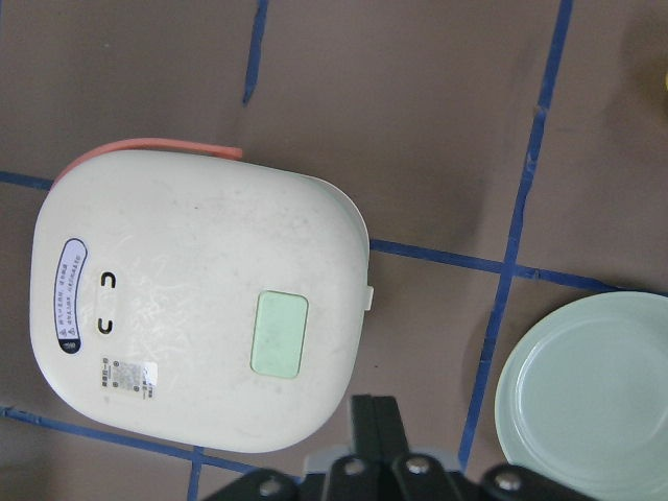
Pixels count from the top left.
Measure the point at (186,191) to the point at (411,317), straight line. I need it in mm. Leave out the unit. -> 247
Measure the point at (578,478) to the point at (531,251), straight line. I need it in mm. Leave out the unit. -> 206
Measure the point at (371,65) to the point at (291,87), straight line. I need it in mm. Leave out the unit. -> 69
